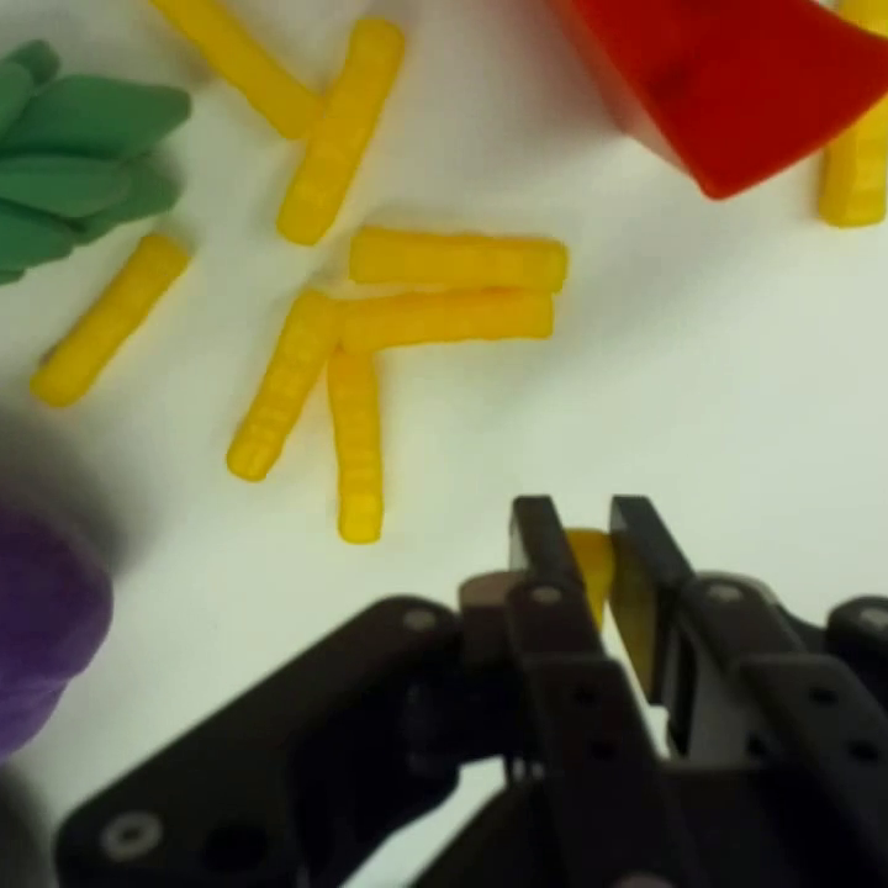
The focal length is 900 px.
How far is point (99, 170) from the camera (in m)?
0.183
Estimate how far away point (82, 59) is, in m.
0.209
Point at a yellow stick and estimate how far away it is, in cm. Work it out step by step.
Location: (84, 353)
Opposite edges: (46, 401), (173, 242)
Span in pixels = √((173 − 46)² + (401 − 242)²) = 203 px
Real span ≈ 5.2 cm
Distance = focal length × real span ÷ span in pixels = 900 × 5.2 ÷ 203 = 23.1 cm
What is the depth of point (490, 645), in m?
0.124
